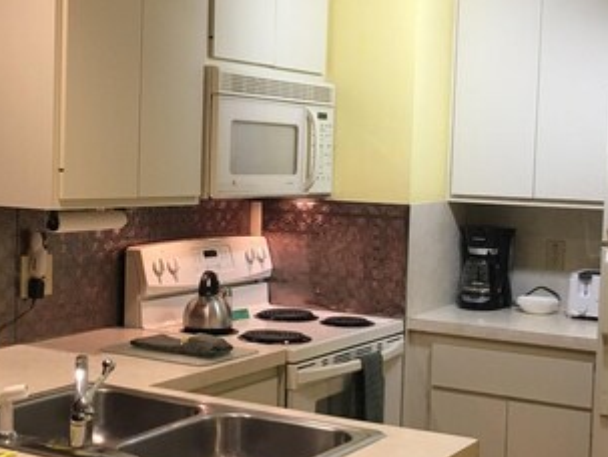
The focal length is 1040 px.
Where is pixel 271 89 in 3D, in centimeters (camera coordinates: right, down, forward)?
(-11, -48, 360)

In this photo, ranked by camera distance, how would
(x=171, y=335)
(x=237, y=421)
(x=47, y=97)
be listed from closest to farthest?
(x=237, y=421), (x=47, y=97), (x=171, y=335)

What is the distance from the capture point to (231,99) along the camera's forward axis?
11.1ft

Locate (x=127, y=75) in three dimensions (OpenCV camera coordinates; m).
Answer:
(-0.50, -0.44, 2.95)

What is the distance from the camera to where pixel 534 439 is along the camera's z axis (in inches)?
142

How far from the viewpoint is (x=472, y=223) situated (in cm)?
432

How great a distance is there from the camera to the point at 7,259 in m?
3.04

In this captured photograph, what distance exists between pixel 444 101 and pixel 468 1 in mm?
398

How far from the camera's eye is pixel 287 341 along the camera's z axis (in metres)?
3.31

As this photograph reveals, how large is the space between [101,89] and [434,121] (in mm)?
1531

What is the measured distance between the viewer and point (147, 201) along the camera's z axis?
3.09 meters

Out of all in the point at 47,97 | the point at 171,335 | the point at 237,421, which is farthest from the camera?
the point at 171,335

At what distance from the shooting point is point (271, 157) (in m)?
3.65

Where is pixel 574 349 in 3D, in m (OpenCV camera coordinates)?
(0.92, 0.41, 3.52)

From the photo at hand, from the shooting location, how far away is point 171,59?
123 inches

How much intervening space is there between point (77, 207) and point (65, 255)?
502mm

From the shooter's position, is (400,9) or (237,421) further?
(400,9)

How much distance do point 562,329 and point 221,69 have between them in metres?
1.50

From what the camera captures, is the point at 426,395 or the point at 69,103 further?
the point at 426,395

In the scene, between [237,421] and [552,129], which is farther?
[552,129]

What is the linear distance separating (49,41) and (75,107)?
186 mm

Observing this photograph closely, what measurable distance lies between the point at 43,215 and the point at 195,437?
1.09 meters

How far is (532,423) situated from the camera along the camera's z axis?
3608mm
